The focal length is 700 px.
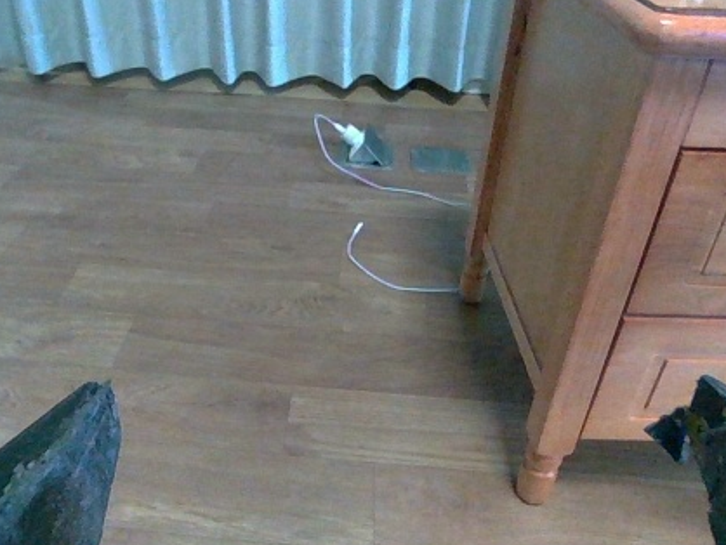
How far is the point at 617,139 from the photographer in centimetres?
51.1

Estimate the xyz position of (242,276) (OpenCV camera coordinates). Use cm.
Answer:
(-18.4, 0.7, 104.8)

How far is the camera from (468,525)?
0.711m

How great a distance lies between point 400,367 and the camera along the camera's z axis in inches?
35.77

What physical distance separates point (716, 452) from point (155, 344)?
88.5 cm

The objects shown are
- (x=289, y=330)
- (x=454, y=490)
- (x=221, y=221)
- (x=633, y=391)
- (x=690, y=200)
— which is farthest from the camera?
(x=221, y=221)

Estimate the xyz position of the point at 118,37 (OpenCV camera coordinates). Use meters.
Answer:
(-0.592, -0.571, 1.645)

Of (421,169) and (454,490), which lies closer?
(454,490)

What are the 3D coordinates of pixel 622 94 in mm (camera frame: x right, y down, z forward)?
(185, -127, 504)

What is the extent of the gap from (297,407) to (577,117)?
46.0 centimetres

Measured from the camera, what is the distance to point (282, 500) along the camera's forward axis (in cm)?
72.0

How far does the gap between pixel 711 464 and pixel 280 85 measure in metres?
1.688

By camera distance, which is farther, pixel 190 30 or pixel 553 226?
pixel 190 30

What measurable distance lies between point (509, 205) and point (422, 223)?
1.260 ft

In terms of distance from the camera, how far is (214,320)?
96.3 cm

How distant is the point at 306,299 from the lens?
1.015 m

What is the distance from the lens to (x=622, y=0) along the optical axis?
475mm

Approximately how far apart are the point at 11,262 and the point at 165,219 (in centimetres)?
25.6

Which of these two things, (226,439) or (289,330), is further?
(289,330)

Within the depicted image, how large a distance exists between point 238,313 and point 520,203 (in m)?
0.421

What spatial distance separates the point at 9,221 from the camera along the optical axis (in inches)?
44.59

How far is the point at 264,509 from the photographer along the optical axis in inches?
27.94

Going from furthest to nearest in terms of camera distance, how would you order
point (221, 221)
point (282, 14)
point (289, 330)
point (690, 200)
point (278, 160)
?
point (282, 14) > point (278, 160) > point (221, 221) > point (289, 330) > point (690, 200)
